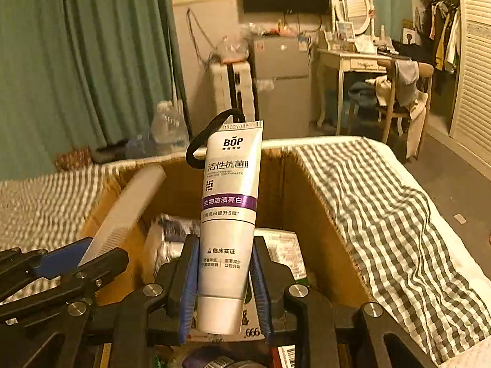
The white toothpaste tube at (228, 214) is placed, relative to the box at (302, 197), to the left in this shot.
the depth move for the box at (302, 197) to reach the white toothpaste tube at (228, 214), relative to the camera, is closer
